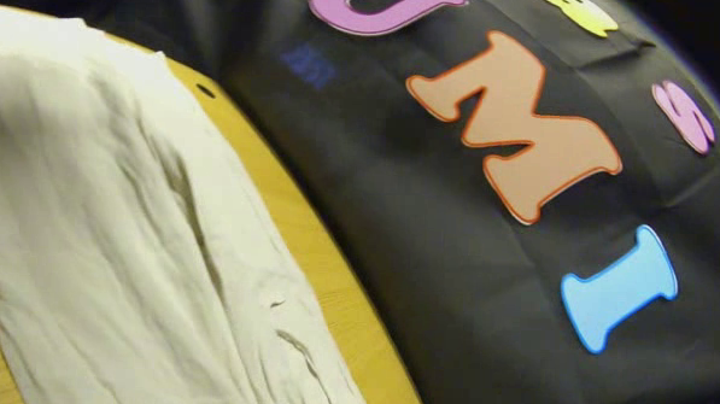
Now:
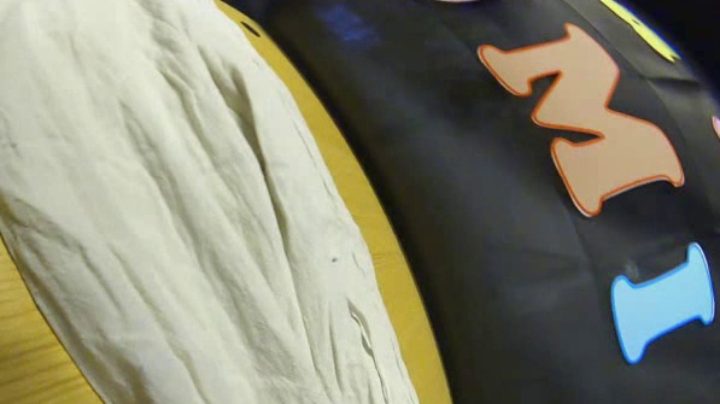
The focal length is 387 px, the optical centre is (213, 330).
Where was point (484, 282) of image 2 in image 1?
[437, 303]
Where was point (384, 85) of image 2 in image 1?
[327, 132]
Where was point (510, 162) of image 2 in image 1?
[449, 186]
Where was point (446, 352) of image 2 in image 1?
[413, 372]
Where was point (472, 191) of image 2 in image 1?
[415, 221]
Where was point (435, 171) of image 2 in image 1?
[381, 208]
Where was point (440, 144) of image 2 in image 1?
[383, 181]
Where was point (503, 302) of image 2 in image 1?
[458, 318]
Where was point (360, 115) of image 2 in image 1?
[308, 164]
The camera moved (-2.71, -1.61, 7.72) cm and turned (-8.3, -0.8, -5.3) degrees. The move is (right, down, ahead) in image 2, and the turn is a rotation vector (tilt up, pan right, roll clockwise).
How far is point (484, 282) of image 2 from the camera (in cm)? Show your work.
Same point in image 1: (437, 303)
Lens distortion: too large to triangulate
Depth by eye: about 53.6 cm
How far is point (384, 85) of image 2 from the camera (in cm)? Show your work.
Same point in image 1: (327, 132)
Lens distortion: too large to triangulate
Depth by eye: about 55.4 cm
